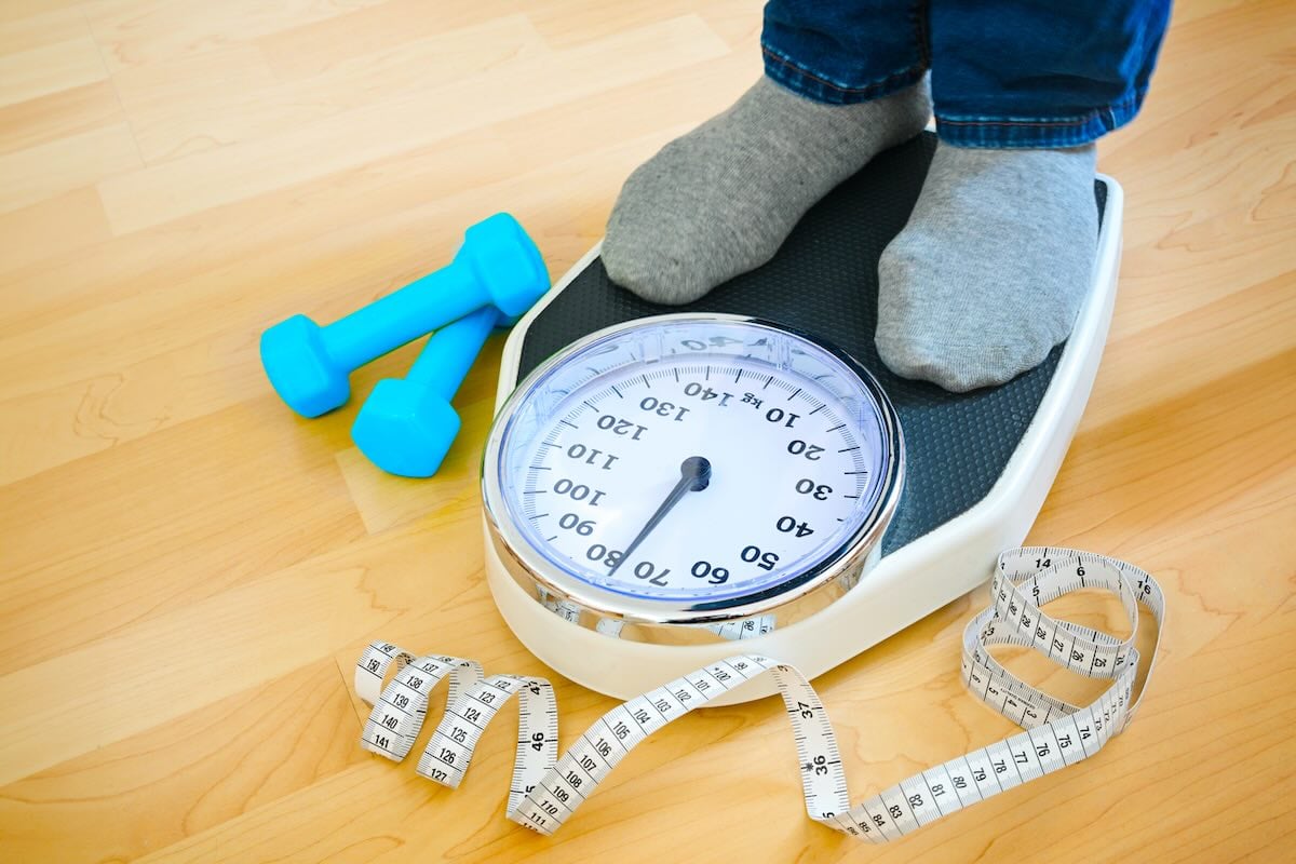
[request] What's the camera's distance to the tape measure at (x=802, y=703), in m?
[reply] 0.831
[request] The black rubber scale platform at (x=845, y=319) is how far from the gray sock at (x=743, y=186), in m?
[reply] 0.095
[request] How far is it from the spot at pixel (x=418, y=326) over to the pair of dumbbells at (x=395, y=322), in m?
[reply] 0.012
[request] How much distance separates the camera from the bathroom scale at (x=763, y=459), in m?
[reply] 0.880
[request] How far apart are the tape measure at (x=802, y=703) and the bathroom scale at (x=763, y=459) in real space, point to point, in m?
[reply] 0.118
